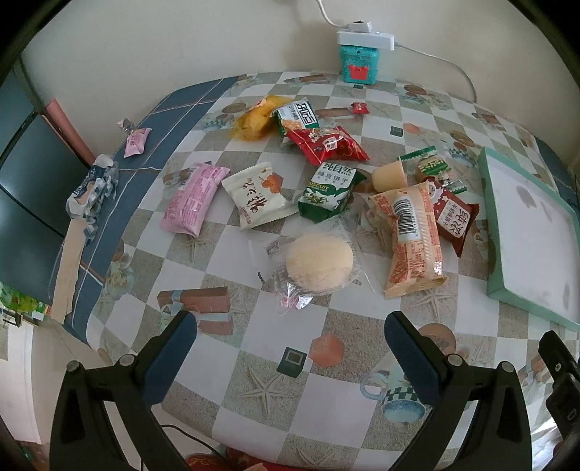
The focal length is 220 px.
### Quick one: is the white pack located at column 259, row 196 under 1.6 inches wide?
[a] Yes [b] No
b

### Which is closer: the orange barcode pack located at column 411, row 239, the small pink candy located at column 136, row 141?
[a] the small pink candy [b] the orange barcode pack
b

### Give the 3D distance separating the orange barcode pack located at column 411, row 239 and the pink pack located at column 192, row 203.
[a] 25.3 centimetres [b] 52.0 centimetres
a

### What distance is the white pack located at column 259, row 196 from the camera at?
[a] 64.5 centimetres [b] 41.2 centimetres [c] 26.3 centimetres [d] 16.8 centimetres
c

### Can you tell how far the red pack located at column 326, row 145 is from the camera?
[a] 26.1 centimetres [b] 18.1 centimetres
a

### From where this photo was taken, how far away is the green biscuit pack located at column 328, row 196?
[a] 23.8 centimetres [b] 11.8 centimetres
a

